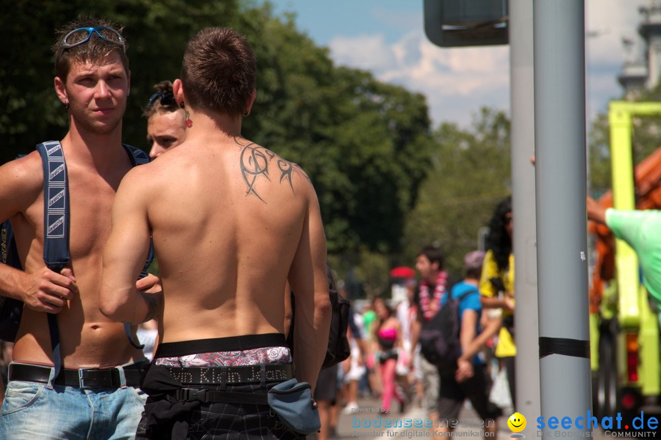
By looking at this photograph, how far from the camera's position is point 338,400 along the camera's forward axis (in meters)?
30.3

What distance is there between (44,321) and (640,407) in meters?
17.3

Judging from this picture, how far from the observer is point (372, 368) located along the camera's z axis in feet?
155

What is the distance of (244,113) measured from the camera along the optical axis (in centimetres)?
645

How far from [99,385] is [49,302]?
0.49 metres

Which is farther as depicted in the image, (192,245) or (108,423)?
(108,423)

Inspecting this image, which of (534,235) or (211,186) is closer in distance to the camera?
(211,186)

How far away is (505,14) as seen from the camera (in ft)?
31.5

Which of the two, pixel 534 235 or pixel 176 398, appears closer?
pixel 176 398

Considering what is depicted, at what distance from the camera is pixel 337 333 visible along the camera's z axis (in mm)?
8539

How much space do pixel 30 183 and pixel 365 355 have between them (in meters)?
32.7

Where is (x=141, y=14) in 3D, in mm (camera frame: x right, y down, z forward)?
(-2957, -3215, 30328)

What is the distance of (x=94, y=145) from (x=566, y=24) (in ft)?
6.69

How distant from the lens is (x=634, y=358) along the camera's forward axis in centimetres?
2244

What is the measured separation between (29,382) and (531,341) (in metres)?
2.96

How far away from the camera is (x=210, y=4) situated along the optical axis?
3447 centimetres

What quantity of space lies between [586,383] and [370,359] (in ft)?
135

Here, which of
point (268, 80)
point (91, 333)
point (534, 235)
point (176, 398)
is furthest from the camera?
point (268, 80)

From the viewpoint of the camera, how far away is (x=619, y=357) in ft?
76.7

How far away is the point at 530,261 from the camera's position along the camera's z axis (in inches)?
358

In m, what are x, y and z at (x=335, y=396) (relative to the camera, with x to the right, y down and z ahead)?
(0.05, 1.62, 17.80)

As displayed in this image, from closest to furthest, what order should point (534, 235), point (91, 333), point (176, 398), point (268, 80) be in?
point (176, 398), point (91, 333), point (534, 235), point (268, 80)

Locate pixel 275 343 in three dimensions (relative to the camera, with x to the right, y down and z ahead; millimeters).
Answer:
(-174, 388, 6117)
